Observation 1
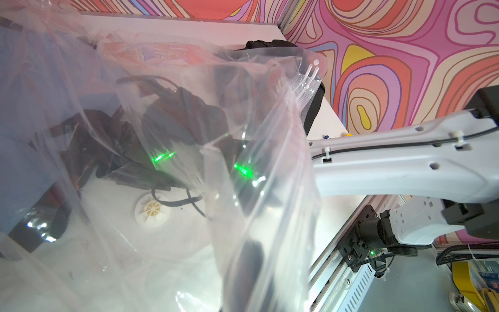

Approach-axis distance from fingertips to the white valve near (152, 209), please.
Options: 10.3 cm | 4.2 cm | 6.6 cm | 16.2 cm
16.2 cm
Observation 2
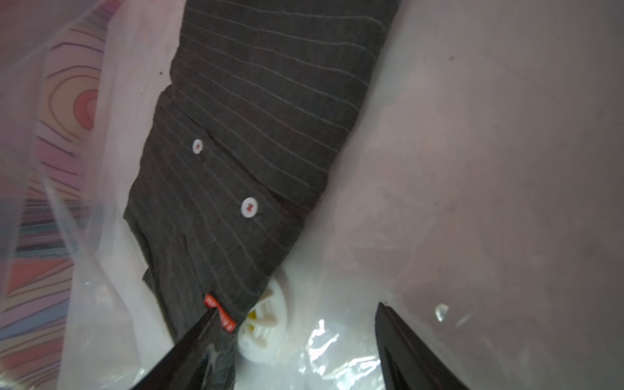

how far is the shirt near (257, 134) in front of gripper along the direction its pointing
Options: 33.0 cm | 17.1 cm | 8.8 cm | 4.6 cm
8.8 cm
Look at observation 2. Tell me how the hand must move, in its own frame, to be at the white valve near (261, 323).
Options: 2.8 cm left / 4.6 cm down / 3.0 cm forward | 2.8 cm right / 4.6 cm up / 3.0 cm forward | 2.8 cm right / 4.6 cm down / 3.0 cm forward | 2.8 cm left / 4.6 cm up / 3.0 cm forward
2.8 cm left / 4.6 cm down / 3.0 cm forward
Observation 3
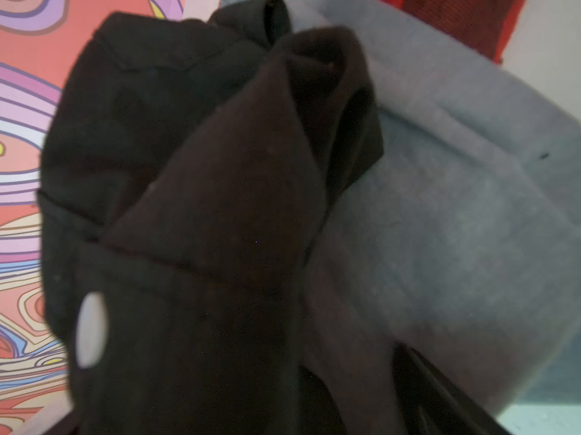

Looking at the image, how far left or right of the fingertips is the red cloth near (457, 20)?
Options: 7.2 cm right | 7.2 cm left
7.2 cm right
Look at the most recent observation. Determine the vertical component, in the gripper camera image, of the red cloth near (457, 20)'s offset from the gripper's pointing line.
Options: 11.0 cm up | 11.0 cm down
11.0 cm up
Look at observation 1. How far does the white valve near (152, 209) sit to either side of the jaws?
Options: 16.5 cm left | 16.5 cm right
16.5 cm left
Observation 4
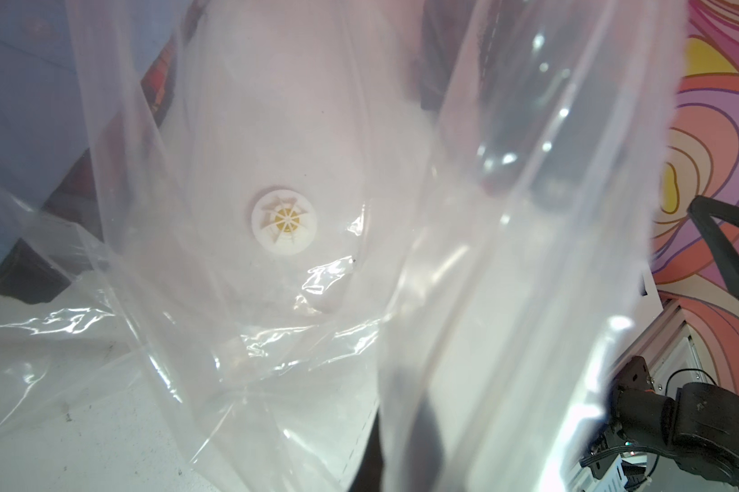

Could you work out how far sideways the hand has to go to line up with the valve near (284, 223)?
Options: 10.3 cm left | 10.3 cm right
10.3 cm left
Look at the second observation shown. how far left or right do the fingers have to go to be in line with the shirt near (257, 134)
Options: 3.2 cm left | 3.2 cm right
3.2 cm left
